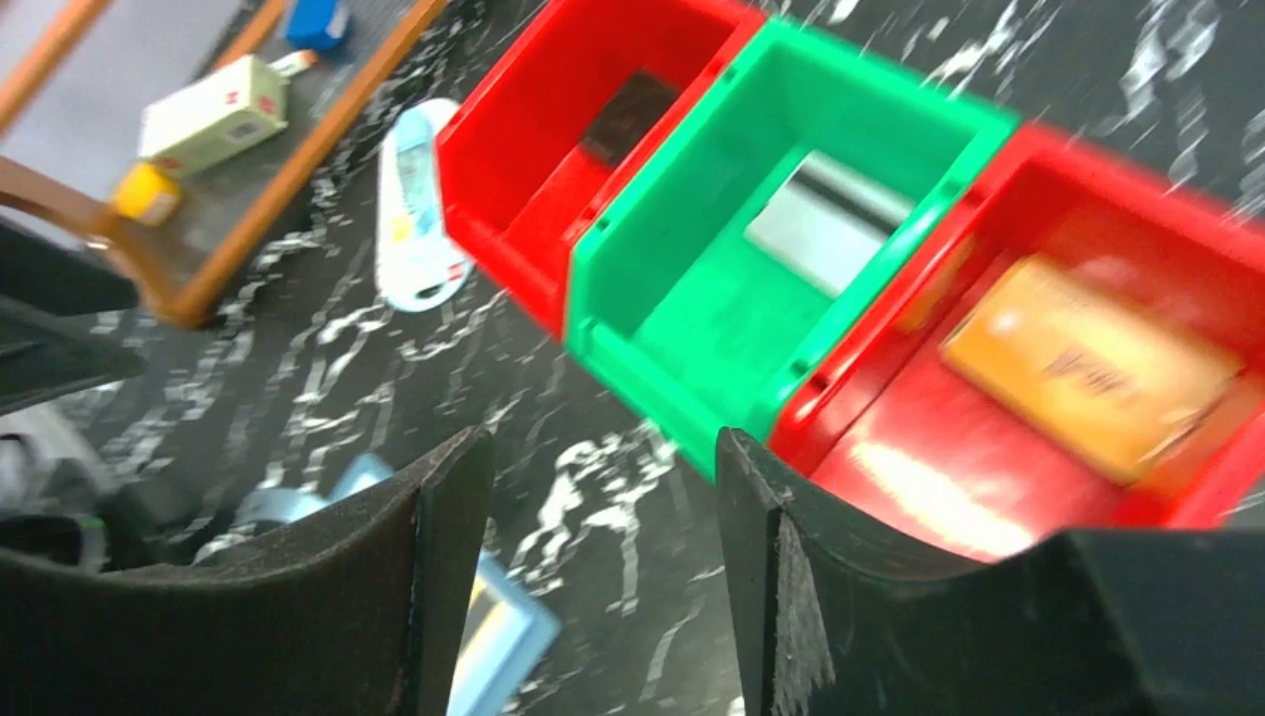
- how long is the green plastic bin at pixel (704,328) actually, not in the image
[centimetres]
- I'd say 18.6 centimetres.
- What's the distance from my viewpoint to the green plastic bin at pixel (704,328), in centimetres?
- 34.2 centimetres, roughly.
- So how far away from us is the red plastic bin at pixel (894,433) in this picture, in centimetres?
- Roughly 29.3 centimetres from the viewpoint.
